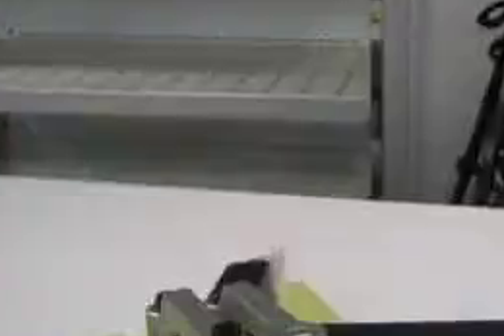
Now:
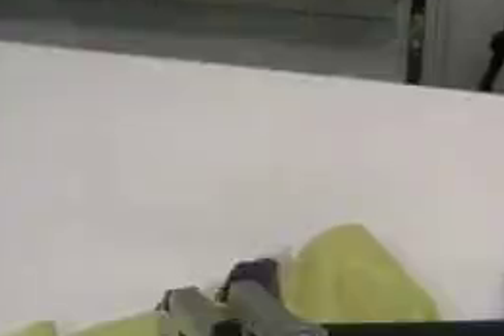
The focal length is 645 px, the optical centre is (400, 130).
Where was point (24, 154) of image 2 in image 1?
[83, 252]
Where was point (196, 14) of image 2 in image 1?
[196, 152]
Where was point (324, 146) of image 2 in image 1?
[281, 241]
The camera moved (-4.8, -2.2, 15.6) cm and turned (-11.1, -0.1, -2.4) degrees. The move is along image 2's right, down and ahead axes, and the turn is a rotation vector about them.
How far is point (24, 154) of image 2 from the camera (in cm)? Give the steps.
In image 1: (83, 252)
Lens distortion: small
Corrected for the turn = (83, 252) rotated by (11.1, 0.1, 2.4) degrees = (87, 113)
Shift in x = 87 − 24 = 63 px
Pixels from centre = 87 − 400 = -313 px
Depth = (focal length × move right − pixels from centre × move ahead) ÷ shift = (645 × (-4.8) − (-313) × 15.6) ÷ 63 = (-3096 − (-4882.8)) ÷ 63 = 1786.8 ÷ 63 = 28.4 cm
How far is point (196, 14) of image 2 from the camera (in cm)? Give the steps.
In image 1: (196, 152)
Lens distortion: small
Corrected for the turn = (196, 152) rotated by (11.1, 0.1, 2.4) degrees = (196, 17)
Shift in y = 17 − 14 = 3 px, too small to triangulate
Estimated depth ≈ 124.4 cm
